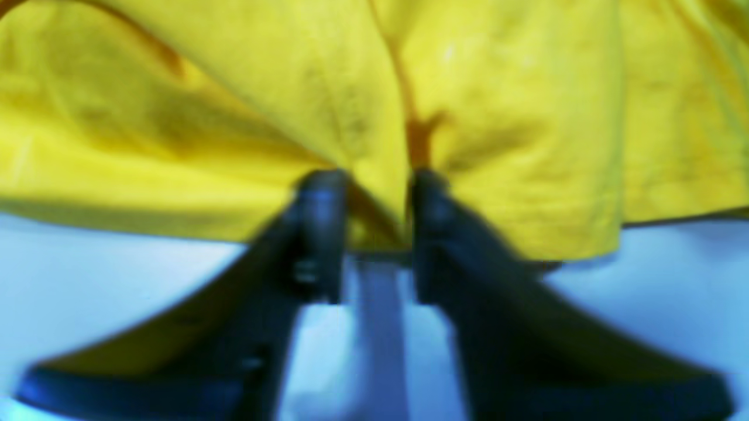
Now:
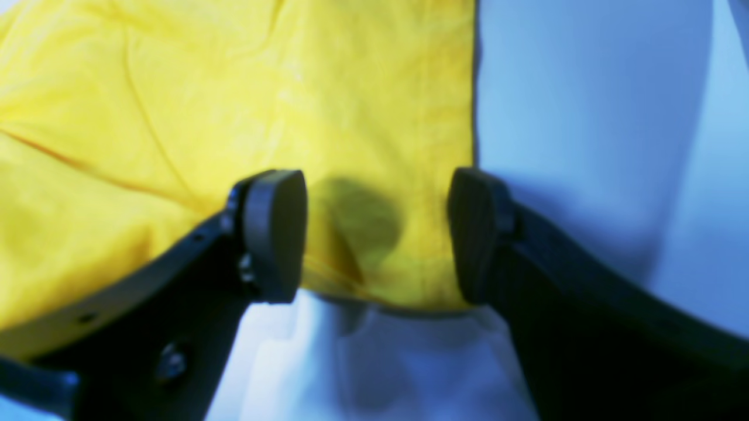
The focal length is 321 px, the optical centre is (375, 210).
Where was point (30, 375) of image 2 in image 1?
on the gripper
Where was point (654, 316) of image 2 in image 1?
on the gripper
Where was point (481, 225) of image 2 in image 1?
on the gripper
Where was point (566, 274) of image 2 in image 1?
on the gripper
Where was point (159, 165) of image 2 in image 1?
out of view
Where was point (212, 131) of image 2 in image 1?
out of view
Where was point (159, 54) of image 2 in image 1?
out of view
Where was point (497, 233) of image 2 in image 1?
on the gripper
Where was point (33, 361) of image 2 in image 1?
on the gripper
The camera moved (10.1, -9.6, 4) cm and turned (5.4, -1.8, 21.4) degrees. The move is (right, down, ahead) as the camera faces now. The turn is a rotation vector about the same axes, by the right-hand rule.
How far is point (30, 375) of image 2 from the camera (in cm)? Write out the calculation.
In image 1: it moves with the camera, so can't triangulate
Depth ≈ 4.1 cm
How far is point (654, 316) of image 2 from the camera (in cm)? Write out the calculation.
In image 1: it moves with the camera, so can't triangulate
Depth ≈ 5.1 cm
